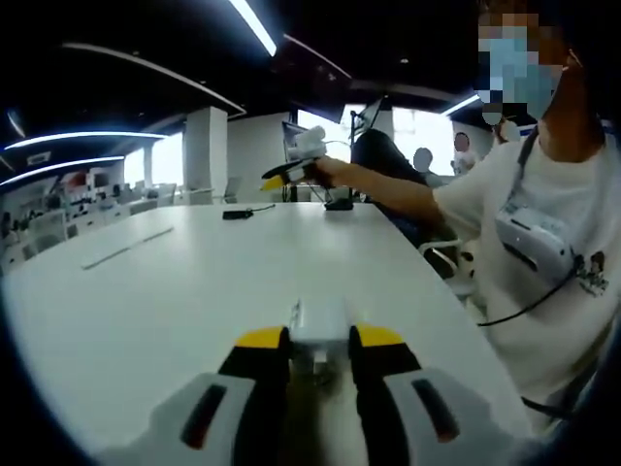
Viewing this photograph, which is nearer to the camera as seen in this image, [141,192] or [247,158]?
[141,192]

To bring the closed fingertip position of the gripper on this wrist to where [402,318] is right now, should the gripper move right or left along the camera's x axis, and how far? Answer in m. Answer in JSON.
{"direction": "right", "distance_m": 0.076}

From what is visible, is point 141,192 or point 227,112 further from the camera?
point 227,112

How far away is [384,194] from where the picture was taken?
0.46m

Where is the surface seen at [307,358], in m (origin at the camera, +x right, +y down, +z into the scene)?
(-0.005, 0.076, 0.105)

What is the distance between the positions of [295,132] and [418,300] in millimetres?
977

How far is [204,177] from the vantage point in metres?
3.73

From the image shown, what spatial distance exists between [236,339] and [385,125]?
5361mm

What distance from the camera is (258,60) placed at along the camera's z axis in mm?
2402

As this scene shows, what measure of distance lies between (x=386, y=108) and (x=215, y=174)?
4.33 meters

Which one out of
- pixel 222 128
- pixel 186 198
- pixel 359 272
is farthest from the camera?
pixel 222 128

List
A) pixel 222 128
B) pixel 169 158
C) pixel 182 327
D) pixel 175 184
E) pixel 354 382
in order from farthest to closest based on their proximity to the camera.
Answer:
pixel 169 158 → pixel 222 128 → pixel 175 184 → pixel 182 327 → pixel 354 382

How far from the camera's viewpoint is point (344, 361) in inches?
4.37

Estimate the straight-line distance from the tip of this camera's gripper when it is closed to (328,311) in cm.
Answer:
1.2

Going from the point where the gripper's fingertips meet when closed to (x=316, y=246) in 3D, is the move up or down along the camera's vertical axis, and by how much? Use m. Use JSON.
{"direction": "up", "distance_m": 0.028}

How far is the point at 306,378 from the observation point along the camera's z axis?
0.10m

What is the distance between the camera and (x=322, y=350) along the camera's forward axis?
4.13 inches

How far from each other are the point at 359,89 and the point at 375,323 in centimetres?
478.7

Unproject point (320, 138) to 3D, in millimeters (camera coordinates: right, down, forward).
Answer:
(12, -213, 432)

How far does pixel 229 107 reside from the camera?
3.94m

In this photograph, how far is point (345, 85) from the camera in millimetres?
998

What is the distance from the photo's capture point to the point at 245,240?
0.37 m

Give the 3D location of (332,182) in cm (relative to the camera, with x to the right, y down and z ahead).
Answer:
(4.1, -11.9, 47.9)

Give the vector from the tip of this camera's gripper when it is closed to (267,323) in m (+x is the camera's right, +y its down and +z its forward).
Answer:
(-0.037, 0.024, 0.028)

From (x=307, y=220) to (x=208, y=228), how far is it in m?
0.25

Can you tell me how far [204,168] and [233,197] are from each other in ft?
4.04

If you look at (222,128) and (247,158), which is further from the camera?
(247,158)
